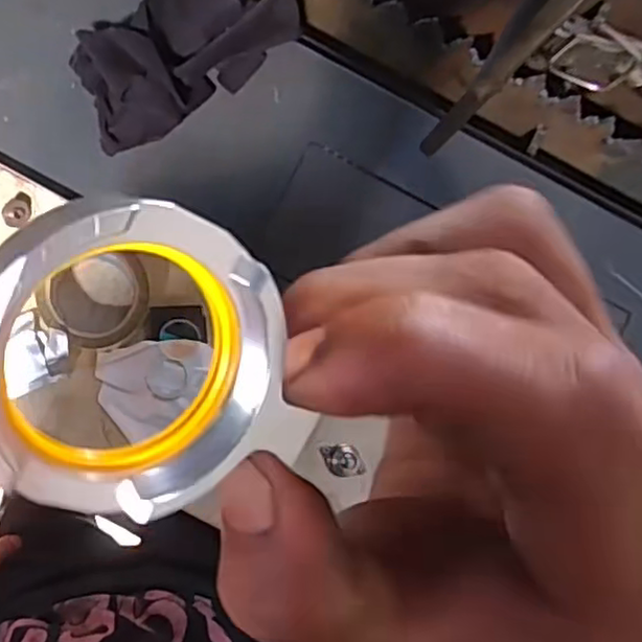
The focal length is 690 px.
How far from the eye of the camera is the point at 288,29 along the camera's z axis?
73.4 cm

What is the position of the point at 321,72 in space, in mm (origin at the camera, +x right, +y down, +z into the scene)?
(-10, -242, 729)

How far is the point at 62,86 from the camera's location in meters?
0.68

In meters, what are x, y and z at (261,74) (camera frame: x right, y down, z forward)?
(-0.069, -0.244, 0.725)

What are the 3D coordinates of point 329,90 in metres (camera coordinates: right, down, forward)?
(-0.002, -0.226, 0.732)

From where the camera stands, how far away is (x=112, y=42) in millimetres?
634

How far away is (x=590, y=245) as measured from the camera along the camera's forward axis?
78.3cm

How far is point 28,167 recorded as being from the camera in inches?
25.75

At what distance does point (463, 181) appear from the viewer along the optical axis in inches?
30.20

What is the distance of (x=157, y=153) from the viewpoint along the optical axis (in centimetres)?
70.5

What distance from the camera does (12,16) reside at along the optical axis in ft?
2.20

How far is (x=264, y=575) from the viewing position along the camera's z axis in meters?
0.11
